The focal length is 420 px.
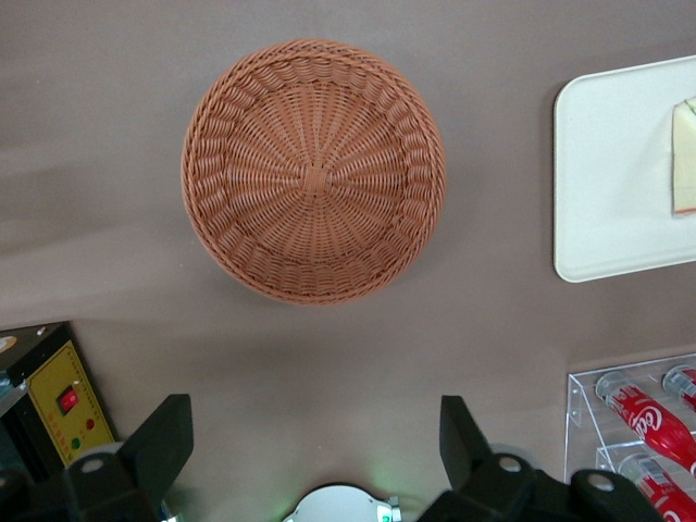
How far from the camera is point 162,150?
0.498 meters

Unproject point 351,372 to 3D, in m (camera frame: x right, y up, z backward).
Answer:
(0.001, -0.155, -0.621)

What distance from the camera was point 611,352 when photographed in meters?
0.636

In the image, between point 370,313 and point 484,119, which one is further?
point 370,313

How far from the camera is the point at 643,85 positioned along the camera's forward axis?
1.651ft

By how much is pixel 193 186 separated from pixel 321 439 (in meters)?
0.430

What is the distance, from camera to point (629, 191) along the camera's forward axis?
54.9cm

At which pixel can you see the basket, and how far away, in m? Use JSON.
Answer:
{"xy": [313, 170], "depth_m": 0.504}

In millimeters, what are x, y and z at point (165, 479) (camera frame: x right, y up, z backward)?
(-56, -64, -127)

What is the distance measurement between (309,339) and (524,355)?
1.054 feet

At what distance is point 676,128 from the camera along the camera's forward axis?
1.715 feet

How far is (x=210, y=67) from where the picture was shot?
0.471 metres

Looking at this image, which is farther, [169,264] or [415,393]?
[415,393]

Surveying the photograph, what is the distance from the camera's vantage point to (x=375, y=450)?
0.675m

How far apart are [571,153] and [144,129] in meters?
0.520

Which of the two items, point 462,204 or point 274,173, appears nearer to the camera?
point 274,173

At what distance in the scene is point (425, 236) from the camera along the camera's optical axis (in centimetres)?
49.2

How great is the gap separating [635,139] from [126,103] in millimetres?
616
